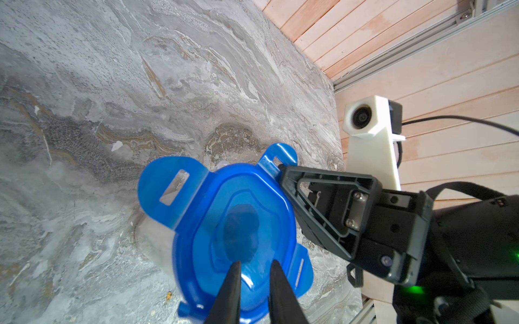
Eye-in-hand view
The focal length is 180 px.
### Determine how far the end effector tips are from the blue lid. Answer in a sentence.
The blue lid sits 2.5cm from the gripper's fingertips.

